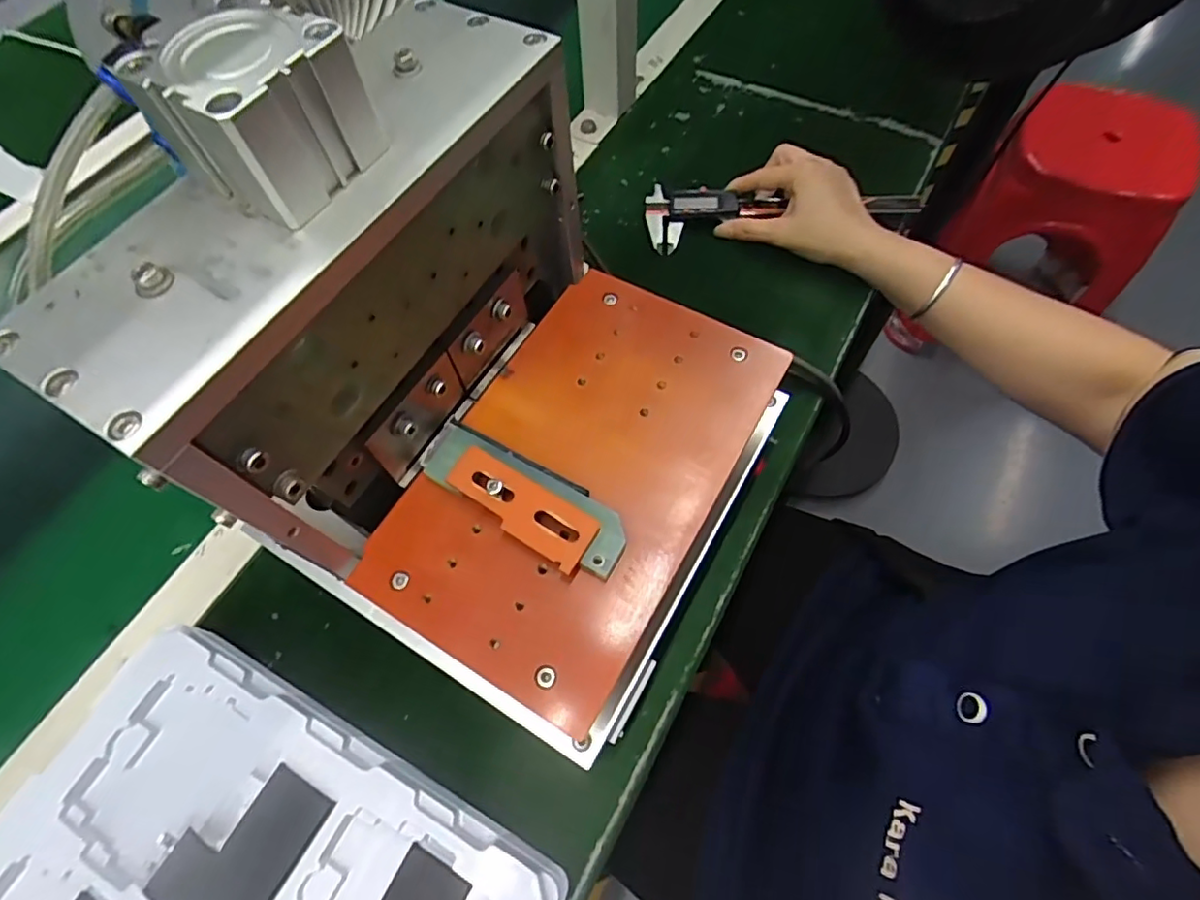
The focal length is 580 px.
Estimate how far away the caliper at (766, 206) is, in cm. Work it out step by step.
Opposite edges: (644, 199), (922, 209)
Actual size ≈ 24.3 cm
Size in pixels = √((922 - 644)² + (209 - 199)²) = 278 px
Depth = focal length × actual size / size in pixels = 580 × 24.3 / 278 = 50.7 cm
